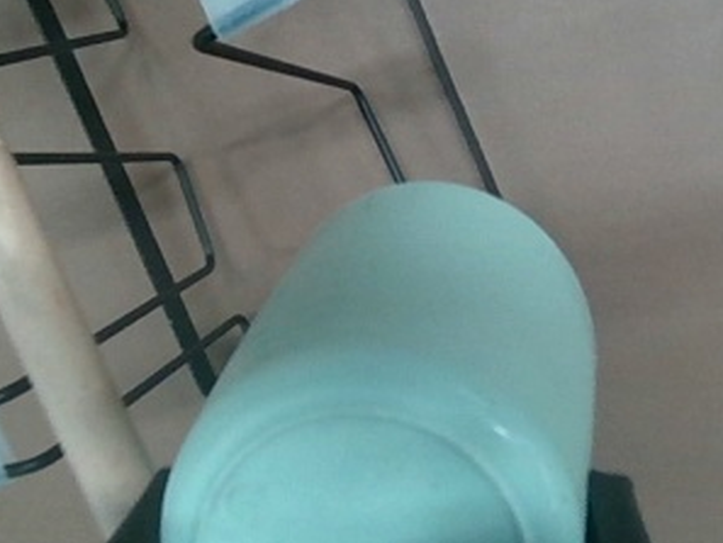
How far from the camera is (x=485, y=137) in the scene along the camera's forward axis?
0.332 metres

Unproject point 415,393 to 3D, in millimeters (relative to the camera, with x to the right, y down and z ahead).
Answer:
(7, 16, 125)

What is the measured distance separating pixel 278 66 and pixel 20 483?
0.210 metres

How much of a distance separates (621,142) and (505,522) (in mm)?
223

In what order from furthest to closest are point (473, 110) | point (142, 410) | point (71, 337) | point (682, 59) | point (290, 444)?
point (142, 410) > point (473, 110) > point (682, 59) > point (71, 337) > point (290, 444)

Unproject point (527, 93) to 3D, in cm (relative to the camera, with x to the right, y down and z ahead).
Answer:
(5.8, -6.3, 32.5)

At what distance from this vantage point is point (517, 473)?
0.124m

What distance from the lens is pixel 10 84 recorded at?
1.211ft

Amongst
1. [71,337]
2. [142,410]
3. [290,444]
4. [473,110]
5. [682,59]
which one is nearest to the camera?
[290,444]

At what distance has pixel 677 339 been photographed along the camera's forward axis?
335 mm

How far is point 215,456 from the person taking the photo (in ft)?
0.429

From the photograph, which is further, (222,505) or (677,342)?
(677,342)

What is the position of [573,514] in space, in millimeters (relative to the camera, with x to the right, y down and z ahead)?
(29, 32, 128)

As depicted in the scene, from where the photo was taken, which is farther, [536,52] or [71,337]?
[536,52]

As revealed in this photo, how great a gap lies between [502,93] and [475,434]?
222 millimetres

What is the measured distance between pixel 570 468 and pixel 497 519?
1.3cm

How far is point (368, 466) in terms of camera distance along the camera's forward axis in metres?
0.127

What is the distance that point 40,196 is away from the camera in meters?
0.378

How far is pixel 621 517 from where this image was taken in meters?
0.138

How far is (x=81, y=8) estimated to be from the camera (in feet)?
1.161

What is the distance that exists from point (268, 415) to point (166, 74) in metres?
0.251

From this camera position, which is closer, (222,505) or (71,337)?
(222,505)

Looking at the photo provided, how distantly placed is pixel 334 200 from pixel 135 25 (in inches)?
3.88
